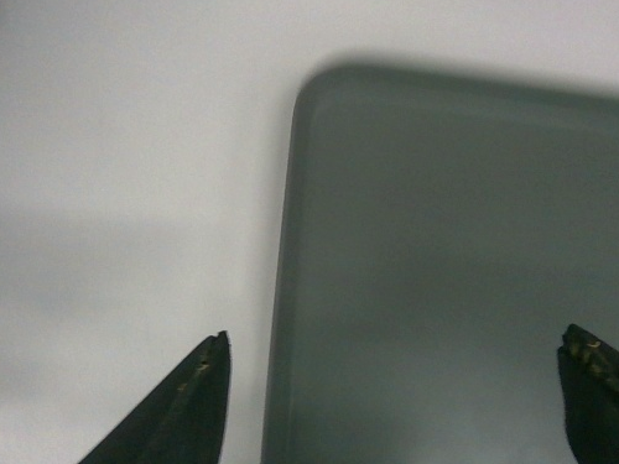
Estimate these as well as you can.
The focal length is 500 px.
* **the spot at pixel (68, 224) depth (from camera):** 21.8 cm
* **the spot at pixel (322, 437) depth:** 19.6 cm
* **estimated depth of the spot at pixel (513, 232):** 22.9 cm
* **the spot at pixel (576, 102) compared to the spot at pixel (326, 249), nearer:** The spot at pixel (326, 249)
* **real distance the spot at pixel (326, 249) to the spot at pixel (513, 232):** 8.8 cm
